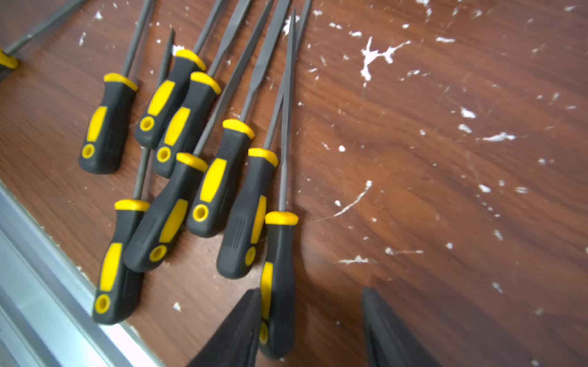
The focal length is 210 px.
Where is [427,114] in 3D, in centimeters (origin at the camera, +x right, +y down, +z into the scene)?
(7.2, -3.6, 11.4)

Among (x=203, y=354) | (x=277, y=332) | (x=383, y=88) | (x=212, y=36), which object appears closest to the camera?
(x=203, y=354)

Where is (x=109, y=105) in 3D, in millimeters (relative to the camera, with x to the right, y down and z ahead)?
(-122, -47, 133)

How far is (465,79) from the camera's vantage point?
115 mm

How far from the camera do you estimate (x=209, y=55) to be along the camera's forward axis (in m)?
0.144

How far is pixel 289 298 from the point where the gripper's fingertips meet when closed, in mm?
6

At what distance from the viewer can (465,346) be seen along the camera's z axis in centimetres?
9.3

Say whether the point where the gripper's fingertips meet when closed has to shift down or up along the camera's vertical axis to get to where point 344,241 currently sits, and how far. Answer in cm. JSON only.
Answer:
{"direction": "up", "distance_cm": 2.3}

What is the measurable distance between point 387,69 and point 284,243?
11.1 centimetres

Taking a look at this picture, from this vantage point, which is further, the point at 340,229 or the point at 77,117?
the point at 77,117

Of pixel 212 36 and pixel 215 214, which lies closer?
pixel 215 214

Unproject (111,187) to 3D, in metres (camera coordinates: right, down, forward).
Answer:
(-0.125, 0.002, 0.137)

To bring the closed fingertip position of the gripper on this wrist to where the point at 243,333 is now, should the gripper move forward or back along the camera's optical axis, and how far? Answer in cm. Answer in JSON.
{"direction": "back", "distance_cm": 2.0}

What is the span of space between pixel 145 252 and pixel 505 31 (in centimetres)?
22.5

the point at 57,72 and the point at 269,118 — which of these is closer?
the point at 269,118

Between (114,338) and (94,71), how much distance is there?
17.6 centimetres

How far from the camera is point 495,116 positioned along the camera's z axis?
0.109 meters

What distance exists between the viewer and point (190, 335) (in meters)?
0.111

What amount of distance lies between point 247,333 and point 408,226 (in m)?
0.087

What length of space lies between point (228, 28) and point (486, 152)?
169mm

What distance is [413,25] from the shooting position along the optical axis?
12.6 cm

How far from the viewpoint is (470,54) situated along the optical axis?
4.61 inches

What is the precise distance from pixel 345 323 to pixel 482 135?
0.375ft

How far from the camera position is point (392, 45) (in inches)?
4.92

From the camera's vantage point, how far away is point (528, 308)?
0.092 meters

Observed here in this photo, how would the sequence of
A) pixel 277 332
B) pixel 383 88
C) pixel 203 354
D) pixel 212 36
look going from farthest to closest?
pixel 212 36, pixel 383 88, pixel 277 332, pixel 203 354

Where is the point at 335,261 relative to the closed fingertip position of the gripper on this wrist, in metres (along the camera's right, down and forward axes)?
(0.019, -0.013, 0.012)
